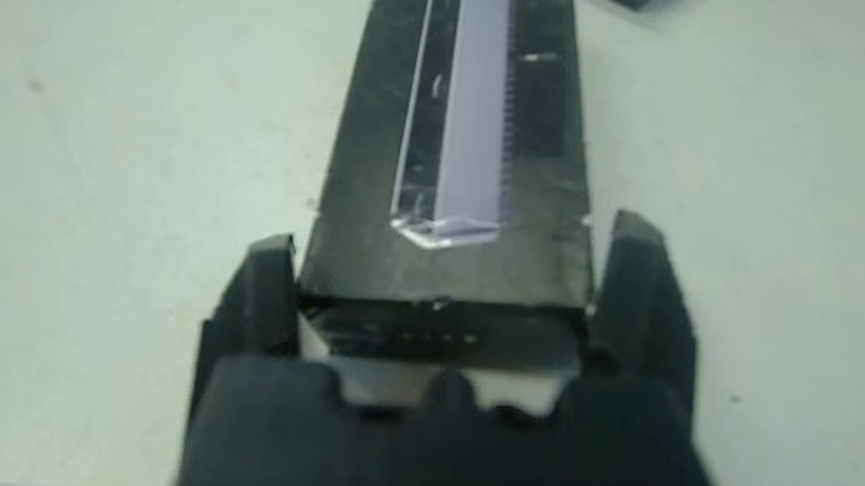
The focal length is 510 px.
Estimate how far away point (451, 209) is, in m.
0.10
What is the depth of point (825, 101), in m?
0.16
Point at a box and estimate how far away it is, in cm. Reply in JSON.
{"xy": [449, 251], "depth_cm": 9.3}
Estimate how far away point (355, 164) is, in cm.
10.7
